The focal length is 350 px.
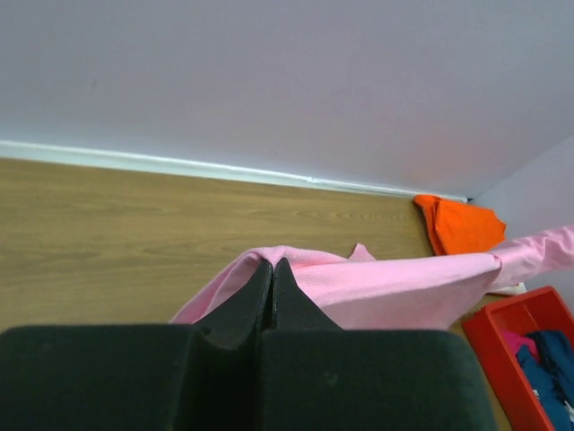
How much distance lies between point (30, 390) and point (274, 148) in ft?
2.10

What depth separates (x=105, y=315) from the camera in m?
0.44

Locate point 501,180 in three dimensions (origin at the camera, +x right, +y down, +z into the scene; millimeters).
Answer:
(586, -107, 961)

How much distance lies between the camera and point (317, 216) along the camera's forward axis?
69.9 centimetres

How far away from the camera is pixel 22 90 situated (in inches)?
17.72

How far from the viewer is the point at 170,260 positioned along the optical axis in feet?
1.70

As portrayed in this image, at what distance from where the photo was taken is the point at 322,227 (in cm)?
69.0

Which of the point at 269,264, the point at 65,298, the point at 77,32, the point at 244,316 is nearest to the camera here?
the point at 244,316

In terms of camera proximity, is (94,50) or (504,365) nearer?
(94,50)

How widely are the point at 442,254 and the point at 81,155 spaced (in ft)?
2.38

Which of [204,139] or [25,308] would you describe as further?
[204,139]

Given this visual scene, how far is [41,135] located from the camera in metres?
0.52

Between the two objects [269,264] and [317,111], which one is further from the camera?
[317,111]

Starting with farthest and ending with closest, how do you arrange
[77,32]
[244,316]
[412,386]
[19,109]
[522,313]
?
[522,313]
[19,109]
[77,32]
[244,316]
[412,386]

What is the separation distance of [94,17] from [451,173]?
2.607 feet

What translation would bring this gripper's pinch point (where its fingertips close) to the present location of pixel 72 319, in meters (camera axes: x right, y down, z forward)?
(-0.259, 0.103, 0.276)

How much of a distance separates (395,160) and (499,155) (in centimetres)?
28.6

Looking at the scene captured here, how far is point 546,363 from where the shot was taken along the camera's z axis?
729 millimetres

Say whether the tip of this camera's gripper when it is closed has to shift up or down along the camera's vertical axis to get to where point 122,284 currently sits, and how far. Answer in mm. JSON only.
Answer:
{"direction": "down", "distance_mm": 68}

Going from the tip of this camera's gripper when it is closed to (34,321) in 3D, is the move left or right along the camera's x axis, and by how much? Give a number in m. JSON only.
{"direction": "left", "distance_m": 0.293}

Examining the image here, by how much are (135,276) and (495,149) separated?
2.648 feet

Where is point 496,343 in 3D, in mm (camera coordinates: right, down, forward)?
(385, 229, 646)

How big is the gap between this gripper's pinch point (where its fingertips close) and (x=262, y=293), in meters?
0.05

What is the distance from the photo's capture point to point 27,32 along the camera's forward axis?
0.39 metres

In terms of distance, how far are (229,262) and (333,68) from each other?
1.105ft

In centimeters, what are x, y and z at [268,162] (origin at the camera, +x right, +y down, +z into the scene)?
(-4.0, -11.0, 68.4)

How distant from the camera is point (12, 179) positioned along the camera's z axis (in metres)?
0.48
